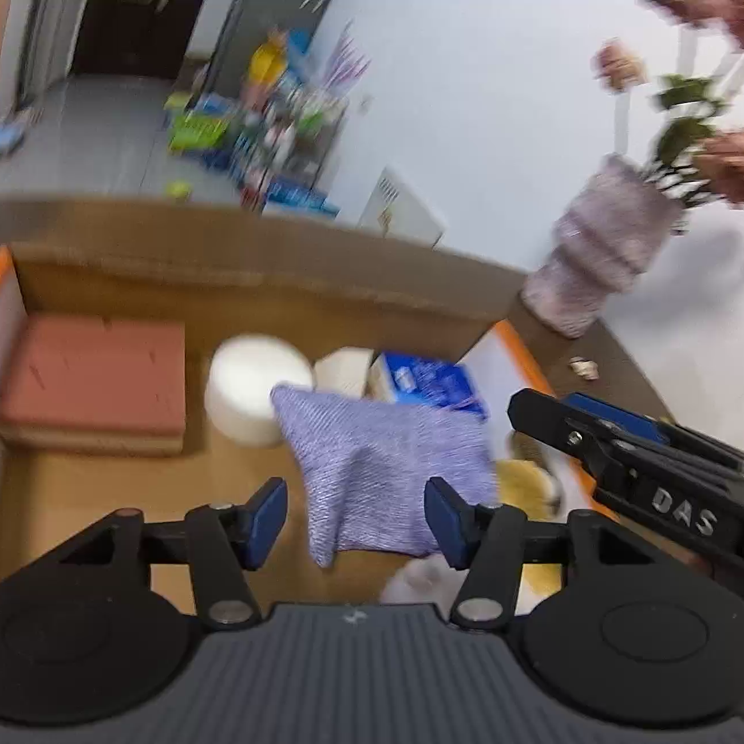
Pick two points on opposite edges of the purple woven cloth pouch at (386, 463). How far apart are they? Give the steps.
Actual size ≈ 8.2 cm
Opposite edges: (379, 400), (398, 553)
Size in pixels = √((398 - 379)² + (553 - 400)²) = 154 px
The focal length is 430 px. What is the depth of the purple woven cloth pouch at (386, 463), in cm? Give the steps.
Distance = focal length · actual size / size in pixels = 430 · 8.2 / 154 = 22.9 cm
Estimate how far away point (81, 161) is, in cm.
174.0
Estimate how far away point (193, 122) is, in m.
2.031
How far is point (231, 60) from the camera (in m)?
2.014
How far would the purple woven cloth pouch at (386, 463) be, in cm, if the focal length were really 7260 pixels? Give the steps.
Distance = focal length · actual size / size in pixels = 7260 · 8.2 / 154 = 386.6 cm
